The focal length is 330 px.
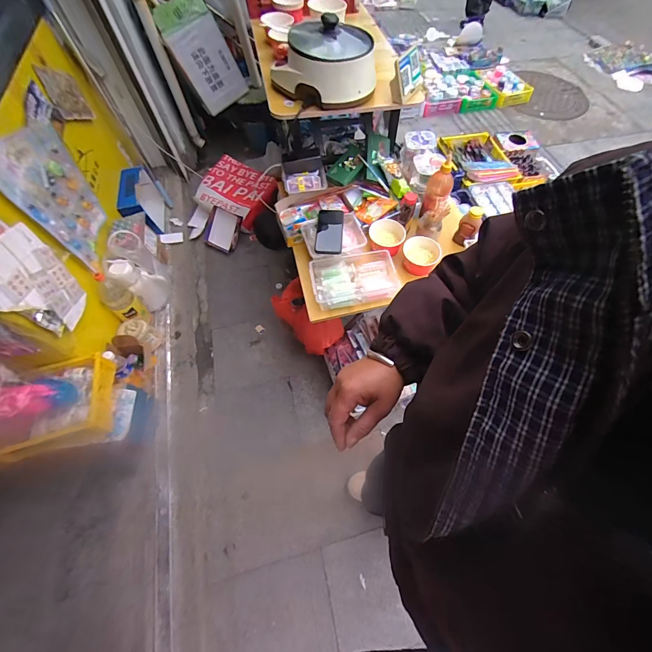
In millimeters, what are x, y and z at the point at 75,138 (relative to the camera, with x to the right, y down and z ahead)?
(-1021, -776, 1378)

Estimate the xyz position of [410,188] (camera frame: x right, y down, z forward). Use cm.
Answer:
(29.3, -47.3, 106.9)

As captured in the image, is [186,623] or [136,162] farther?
[136,162]

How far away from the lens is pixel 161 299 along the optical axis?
1.405 metres

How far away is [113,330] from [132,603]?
971 millimetres

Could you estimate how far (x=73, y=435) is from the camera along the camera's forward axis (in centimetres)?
98.5

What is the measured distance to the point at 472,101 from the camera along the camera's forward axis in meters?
2.075

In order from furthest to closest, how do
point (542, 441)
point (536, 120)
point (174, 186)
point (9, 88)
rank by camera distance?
point (536, 120) > point (174, 186) > point (9, 88) > point (542, 441)

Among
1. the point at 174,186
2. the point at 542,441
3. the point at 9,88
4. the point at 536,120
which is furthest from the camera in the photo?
the point at 536,120

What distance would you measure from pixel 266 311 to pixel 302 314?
1.271 feet

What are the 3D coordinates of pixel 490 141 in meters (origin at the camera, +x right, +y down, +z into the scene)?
(0.989, -1.104, 1.816)

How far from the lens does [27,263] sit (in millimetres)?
893

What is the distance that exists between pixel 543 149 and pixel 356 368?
2259mm

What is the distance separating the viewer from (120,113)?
1452 millimetres

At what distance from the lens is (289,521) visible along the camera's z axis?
116.3 cm

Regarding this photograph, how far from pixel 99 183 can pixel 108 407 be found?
895mm

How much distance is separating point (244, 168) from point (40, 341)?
1.227m

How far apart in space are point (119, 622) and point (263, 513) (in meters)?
0.429

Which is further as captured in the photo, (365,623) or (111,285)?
(111,285)

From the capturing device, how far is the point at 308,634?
1.034 metres

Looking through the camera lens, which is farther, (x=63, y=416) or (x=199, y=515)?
(x=199, y=515)

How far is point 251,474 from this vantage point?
4.052 ft

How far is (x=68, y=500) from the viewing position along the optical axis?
1.154 m
